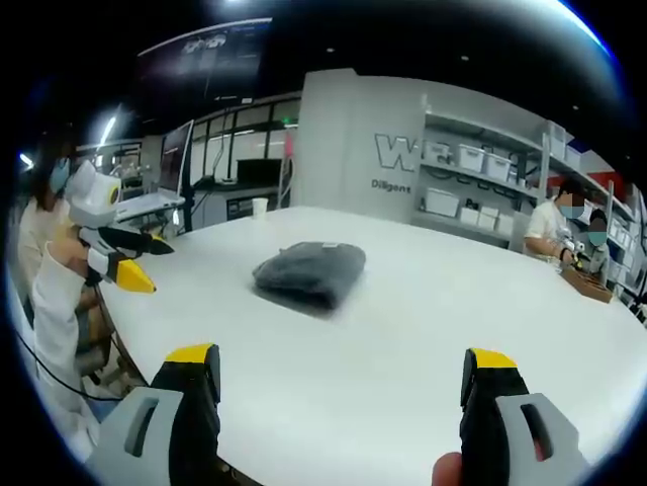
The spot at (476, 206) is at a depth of 232.7 cm.
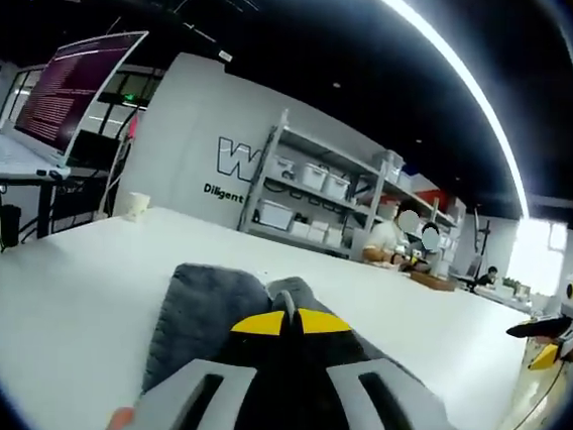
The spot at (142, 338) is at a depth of 15.7 cm.
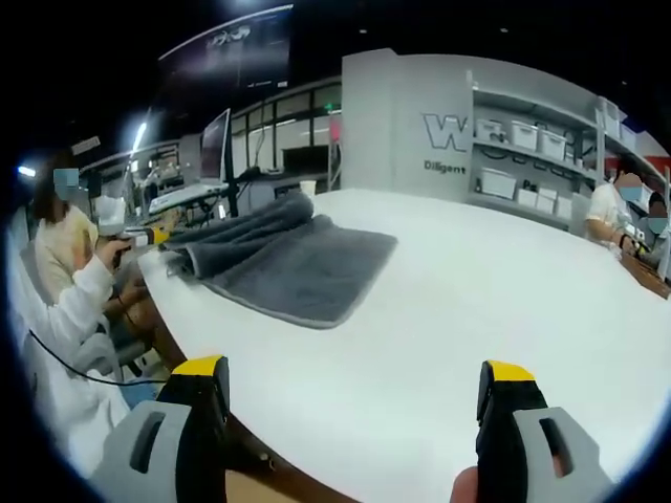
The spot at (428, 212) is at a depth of 78.4 cm.
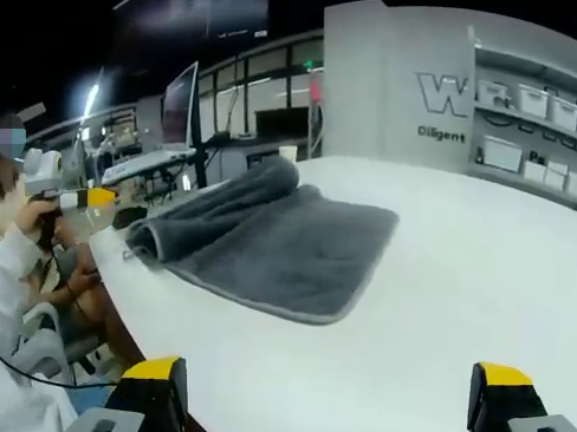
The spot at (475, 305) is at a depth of 20.4 cm.
